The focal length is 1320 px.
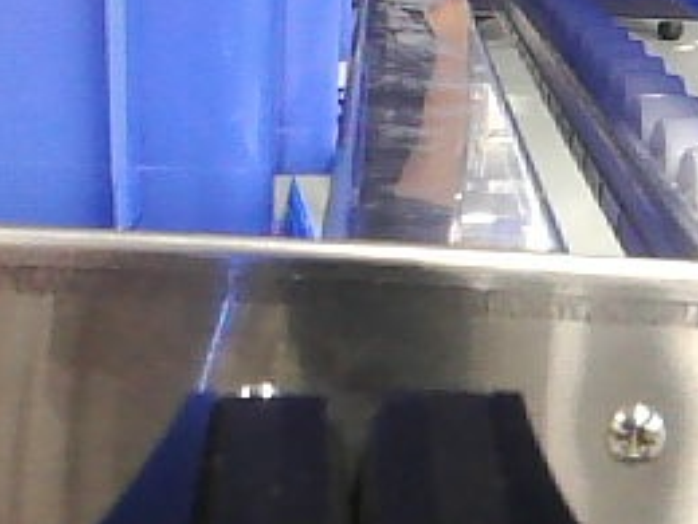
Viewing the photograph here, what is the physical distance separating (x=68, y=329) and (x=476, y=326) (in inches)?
2.77

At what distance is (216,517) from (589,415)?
13.9 centimetres

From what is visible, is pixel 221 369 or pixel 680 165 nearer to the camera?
pixel 221 369

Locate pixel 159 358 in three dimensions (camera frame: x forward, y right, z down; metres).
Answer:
(0.233, -0.032, 0.016)

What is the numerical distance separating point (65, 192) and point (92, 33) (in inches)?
1.05

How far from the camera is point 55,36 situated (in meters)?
0.212

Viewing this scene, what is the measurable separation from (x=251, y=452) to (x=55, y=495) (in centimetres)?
13.8

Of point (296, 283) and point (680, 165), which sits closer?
point (296, 283)

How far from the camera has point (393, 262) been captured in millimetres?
230

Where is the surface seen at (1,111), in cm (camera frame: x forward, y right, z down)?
(22.1, -5.8, -2.5)

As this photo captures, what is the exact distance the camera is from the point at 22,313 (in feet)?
0.769

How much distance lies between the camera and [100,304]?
235mm

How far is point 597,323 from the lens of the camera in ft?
0.724

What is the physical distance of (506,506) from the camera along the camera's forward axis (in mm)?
95

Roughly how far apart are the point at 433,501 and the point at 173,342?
143 millimetres

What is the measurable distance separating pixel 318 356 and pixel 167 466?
134 mm

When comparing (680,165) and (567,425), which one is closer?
(567,425)

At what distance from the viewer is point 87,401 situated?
232 millimetres

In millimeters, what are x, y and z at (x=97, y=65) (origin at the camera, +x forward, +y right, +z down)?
(219, -41, -32)

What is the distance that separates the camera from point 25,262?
23.5 cm

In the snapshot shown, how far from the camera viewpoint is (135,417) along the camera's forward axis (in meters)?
0.232
